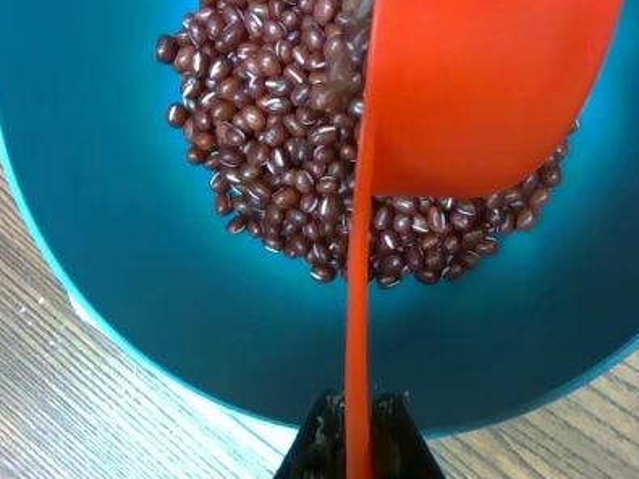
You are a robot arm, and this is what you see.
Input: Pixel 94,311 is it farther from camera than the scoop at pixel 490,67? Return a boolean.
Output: true
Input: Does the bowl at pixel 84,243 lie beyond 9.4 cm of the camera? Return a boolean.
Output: true
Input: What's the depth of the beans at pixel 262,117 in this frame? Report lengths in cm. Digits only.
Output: 16.1
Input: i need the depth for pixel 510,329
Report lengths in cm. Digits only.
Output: 12.5
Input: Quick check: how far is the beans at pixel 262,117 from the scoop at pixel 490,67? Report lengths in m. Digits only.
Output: 0.091
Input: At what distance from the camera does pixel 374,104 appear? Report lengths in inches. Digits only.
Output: 3.4
